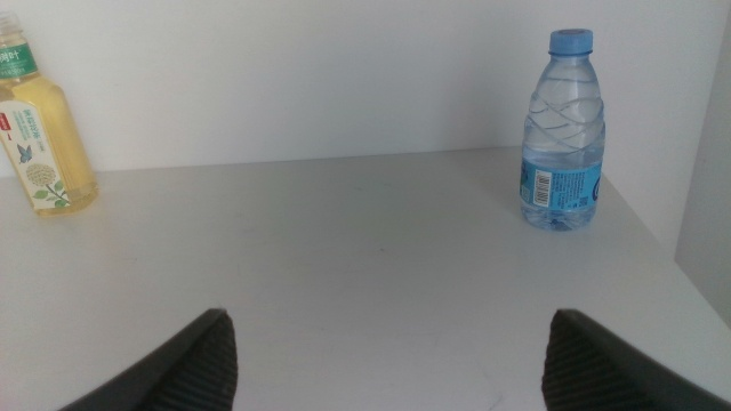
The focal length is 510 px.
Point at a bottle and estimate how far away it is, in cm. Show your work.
Pixel: (564, 120)
Edges: (556, 229), (572, 30)
Apparent size = sqrt((572 - 556)**2 + (229 - 30)**2) = 200 px
Physical size ~ 16.3 cm
Depth = focal length * physical size / apparent size = 510 * 16.3 / 200 = 41.6 cm
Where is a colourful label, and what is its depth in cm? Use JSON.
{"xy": [556, 188], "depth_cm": 42.1}
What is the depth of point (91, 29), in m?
0.579
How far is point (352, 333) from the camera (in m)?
0.360
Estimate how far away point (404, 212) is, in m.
0.512
